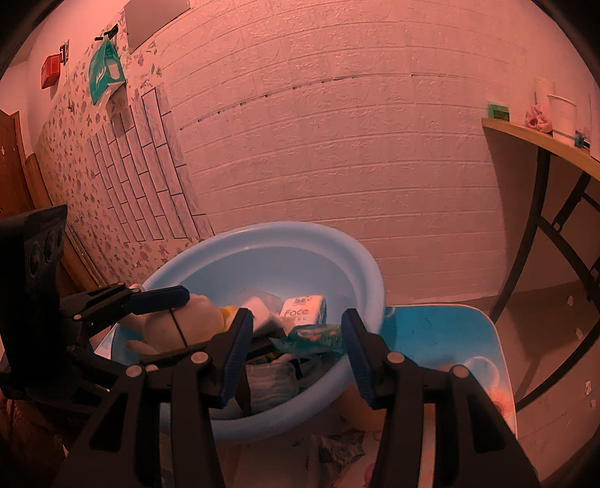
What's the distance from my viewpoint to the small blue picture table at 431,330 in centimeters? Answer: 20.8
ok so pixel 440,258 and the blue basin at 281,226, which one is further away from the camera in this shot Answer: pixel 440,258
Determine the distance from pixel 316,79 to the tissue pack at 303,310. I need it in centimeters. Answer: 52.3
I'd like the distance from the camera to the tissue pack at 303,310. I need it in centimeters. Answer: 23.9
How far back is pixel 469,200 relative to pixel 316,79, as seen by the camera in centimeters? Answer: 7.3
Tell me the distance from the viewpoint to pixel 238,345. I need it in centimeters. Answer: 9.4
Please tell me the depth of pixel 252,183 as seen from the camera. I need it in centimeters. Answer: 64.5
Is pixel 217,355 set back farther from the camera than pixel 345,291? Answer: no
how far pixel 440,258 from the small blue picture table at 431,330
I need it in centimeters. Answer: 54.5
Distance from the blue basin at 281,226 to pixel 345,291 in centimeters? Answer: 11.4
